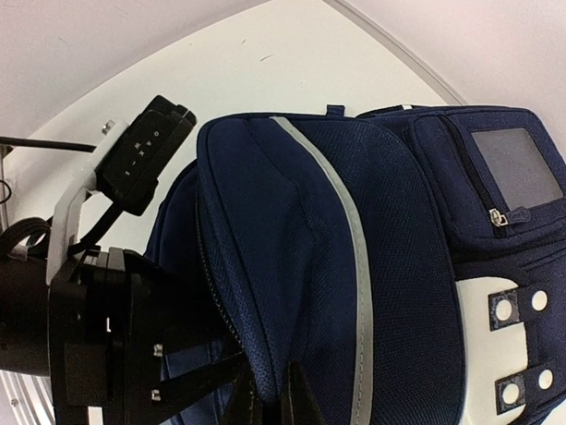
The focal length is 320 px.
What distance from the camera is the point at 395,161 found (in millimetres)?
189

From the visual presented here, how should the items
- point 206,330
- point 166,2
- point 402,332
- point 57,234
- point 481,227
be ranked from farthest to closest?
point 166,2 > point 481,227 > point 402,332 > point 206,330 > point 57,234

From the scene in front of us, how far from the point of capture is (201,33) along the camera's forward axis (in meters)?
0.519

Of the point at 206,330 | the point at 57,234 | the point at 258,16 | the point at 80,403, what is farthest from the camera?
the point at 258,16

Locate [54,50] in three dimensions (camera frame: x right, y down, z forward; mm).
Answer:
(-382, -273, 389)

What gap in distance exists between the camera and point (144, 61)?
50.0cm

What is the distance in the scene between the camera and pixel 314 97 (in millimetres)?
448

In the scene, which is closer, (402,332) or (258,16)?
(402,332)

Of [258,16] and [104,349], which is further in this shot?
[258,16]

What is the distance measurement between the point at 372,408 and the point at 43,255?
0.169 meters

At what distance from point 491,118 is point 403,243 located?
0.175 metres

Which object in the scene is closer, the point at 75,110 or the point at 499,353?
the point at 499,353

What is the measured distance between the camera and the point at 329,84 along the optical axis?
1.500 feet

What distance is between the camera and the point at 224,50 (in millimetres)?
496

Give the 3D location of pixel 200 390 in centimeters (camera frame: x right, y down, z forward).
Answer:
(-3.4, 7.5, 11.7)

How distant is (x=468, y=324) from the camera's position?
0.552ft

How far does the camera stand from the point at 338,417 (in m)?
0.115

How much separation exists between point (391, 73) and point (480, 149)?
0.300 meters

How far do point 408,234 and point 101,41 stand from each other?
0.562 m

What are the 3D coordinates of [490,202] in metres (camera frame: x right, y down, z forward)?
(0.152, -0.007, 0.199)

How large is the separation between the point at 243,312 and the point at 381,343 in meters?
0.092

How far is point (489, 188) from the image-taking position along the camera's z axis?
20.4 cm

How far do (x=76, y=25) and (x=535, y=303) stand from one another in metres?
0.669
